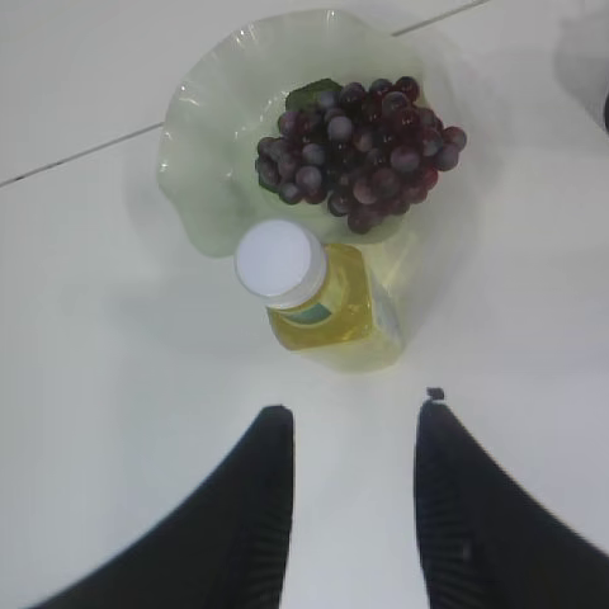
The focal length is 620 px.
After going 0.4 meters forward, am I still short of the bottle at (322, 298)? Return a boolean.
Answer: false
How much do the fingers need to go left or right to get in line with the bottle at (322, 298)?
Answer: left: 1.4 centimeters
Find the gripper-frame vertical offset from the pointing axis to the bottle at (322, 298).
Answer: down: 4.2 centimeters
